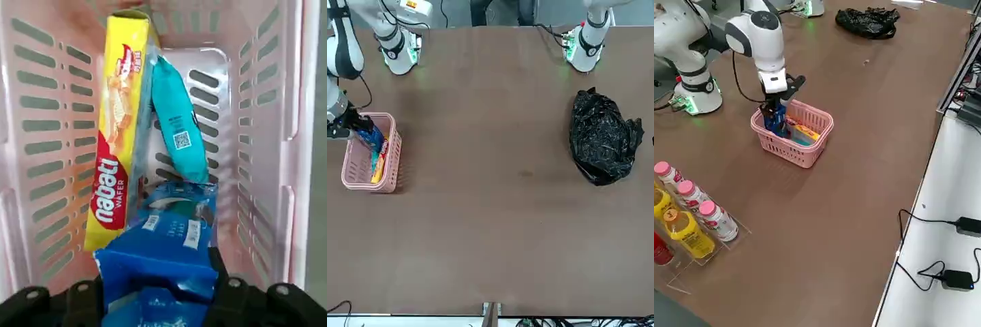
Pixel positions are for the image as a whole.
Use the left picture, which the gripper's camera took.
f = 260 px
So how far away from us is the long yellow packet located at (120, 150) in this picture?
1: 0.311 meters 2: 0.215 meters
2
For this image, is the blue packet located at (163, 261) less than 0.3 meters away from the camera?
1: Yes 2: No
1
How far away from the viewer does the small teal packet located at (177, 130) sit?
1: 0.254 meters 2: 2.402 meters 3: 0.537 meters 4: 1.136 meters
1
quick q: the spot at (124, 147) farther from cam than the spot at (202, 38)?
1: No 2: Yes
1
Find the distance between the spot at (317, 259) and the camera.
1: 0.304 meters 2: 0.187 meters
1
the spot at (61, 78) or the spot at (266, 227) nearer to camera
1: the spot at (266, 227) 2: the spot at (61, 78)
1
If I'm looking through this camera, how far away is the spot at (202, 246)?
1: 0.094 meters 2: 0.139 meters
2
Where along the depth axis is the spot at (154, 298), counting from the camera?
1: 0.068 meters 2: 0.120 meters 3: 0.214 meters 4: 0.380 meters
2
